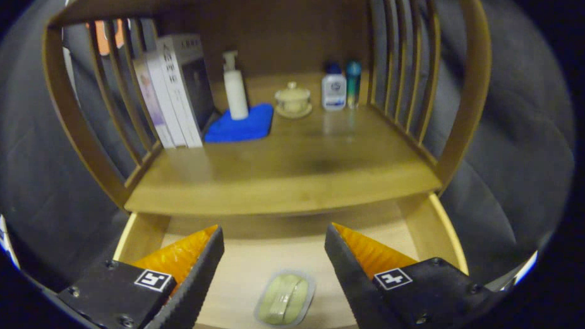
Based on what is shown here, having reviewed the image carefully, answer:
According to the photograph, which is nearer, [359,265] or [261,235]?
[359,265]

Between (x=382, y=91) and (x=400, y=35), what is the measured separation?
18.4 cm

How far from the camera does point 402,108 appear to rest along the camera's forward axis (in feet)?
1.208

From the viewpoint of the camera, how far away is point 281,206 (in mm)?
257

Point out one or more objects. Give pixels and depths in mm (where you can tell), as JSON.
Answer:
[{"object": "clear wrapper", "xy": [285, 299]}, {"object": "pulled-out drawer", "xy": [438, 221], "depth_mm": 232}, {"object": "countertop", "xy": [296, 171], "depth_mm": 308}, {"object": "small lidded jar", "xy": [293, 98], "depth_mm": 417}, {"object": "white pump bottle", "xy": [235, 86], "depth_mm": 416}, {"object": "blue cloth", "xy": [240, 124], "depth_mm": 415}]

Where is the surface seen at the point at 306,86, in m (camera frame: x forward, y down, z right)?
(0.472, -0.220, 0.037)

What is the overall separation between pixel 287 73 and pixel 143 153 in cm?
39.2

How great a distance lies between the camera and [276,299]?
232mm

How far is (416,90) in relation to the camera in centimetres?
29.7

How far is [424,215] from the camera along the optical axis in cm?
27.2

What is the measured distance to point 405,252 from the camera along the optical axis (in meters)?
0.277

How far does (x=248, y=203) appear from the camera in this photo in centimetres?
26.2

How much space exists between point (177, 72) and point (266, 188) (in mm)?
283

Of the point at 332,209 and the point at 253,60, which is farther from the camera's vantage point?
the point at 253,60

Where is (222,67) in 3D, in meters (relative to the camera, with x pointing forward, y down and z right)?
(0.419, -0.270, -0.169)

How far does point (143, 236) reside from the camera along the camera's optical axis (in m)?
0.261

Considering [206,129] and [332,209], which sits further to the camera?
[206,129]

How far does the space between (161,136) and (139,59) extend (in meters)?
0.200
